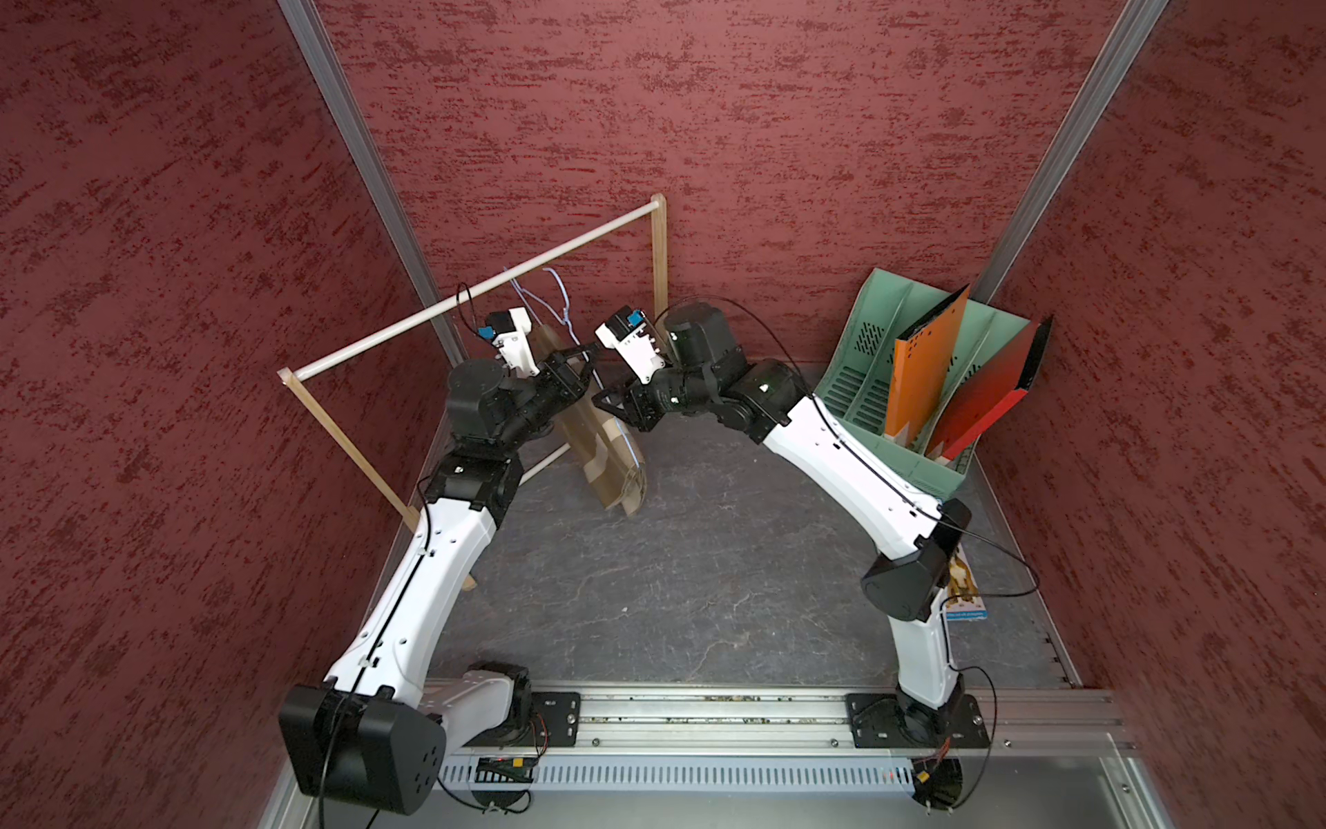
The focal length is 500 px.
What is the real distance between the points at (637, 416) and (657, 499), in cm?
42.4
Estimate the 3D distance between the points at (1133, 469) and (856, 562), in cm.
43.8
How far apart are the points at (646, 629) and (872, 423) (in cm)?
65.8
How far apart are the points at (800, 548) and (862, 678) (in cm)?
22.7
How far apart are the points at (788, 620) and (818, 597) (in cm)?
7.1
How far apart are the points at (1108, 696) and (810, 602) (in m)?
0.47
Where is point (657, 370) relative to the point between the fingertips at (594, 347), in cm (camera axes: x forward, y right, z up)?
-5.7, 9.0, -3.6
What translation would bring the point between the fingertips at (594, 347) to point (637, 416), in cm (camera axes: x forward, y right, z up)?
-8.4, 6.6, -9.4
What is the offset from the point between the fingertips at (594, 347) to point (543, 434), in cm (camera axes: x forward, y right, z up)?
-5.7, -5.6, -11.8
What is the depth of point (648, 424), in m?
0.62
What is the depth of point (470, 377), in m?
0.52
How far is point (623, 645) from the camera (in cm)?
82.8
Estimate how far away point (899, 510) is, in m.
0.49
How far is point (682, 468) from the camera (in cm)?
104.7
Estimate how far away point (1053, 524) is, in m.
0.91
